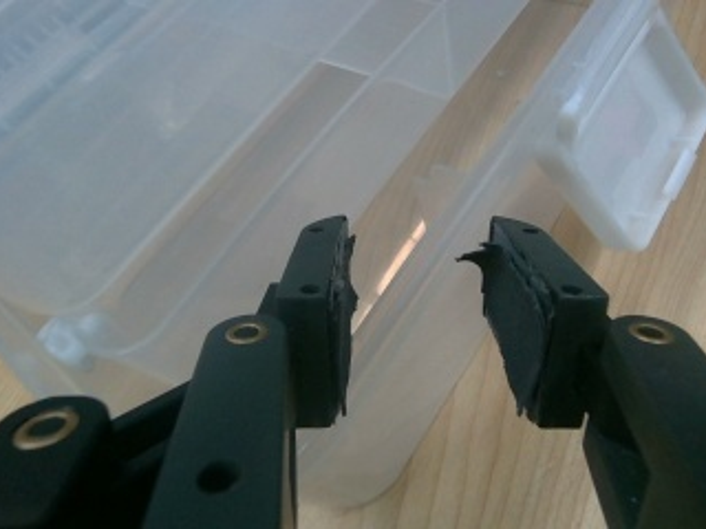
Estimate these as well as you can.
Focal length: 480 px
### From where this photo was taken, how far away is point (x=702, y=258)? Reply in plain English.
Point (x=702, y=258) is at a depth of 18.8 centimetres.

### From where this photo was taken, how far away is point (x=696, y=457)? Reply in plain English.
Point (x=696, y=457) is at a depth of 4.9 centimetres.

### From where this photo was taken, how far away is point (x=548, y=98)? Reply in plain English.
Point (x=548, y=98) is at a depth of 12.9 centimetres.

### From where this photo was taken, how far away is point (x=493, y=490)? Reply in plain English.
Point (x=493, y=490) is at a depth of 16.8 centimetres.

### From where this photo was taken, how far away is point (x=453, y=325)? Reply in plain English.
Point (x=453, y=325) is at a depth of 20.0 centimetres.

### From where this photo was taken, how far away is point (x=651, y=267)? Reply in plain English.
Point (x=651, y=267) is at a depth of 19.2 centimetres.

